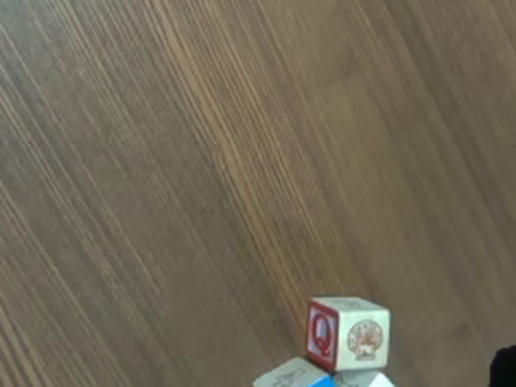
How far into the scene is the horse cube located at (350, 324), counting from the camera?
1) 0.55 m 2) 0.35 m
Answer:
2)
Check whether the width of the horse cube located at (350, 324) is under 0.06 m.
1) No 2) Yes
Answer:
2)
